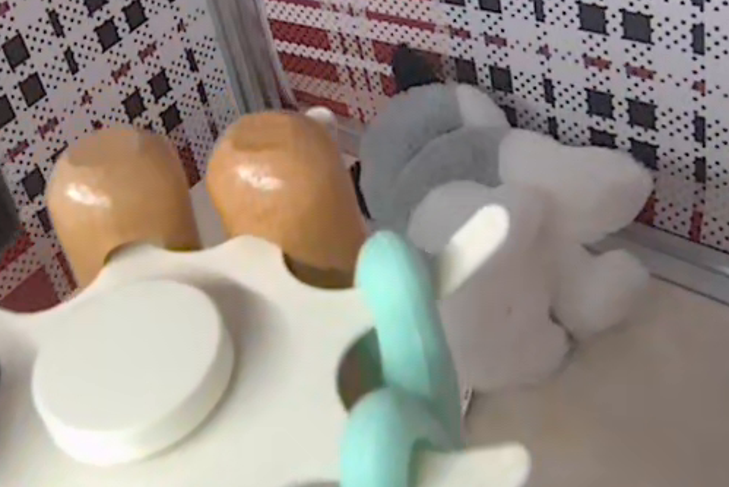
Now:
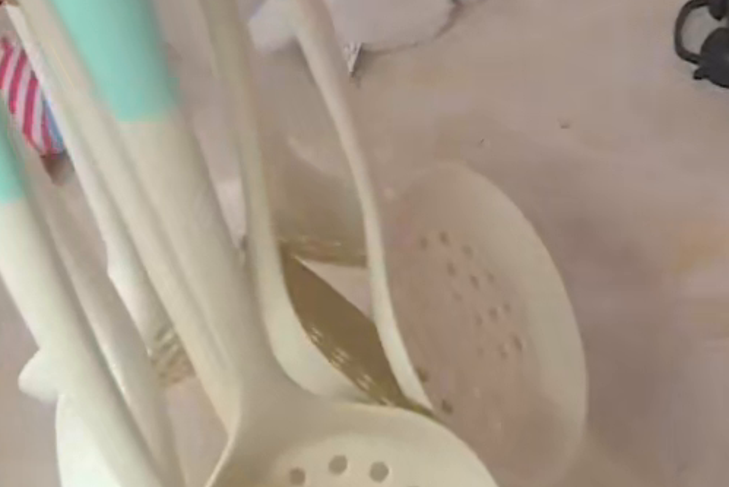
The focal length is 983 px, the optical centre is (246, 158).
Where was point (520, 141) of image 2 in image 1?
out of view
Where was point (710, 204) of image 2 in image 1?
out of view
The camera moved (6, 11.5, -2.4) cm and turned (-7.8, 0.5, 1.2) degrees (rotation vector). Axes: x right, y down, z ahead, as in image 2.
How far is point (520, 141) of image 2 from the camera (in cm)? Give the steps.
Same point in image 1: out of view, so can't triangulate
Depth ≈ 56.9 cm
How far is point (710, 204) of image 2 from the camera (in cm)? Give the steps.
Same point in image 1: out of view, so can't triangulate
Depth ≈ 50.7 cm
